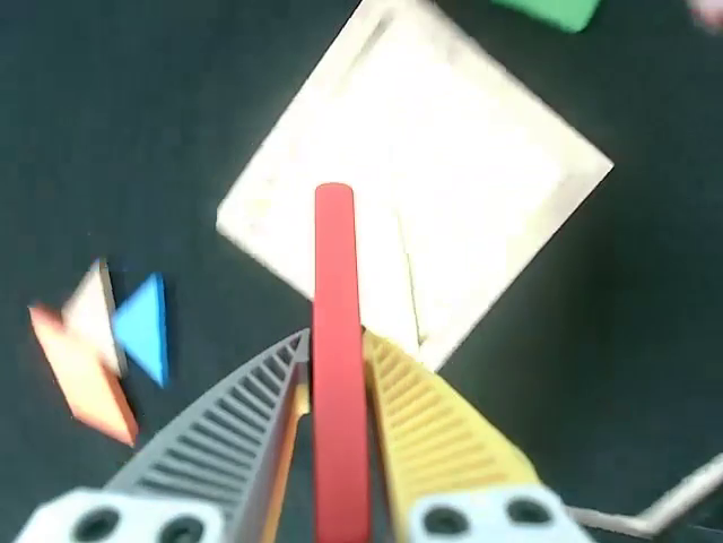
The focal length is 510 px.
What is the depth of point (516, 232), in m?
0.226
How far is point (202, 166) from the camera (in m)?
0.234
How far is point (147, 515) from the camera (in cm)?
7.0
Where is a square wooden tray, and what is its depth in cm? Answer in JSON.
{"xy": [532, 147], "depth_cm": 21.7}
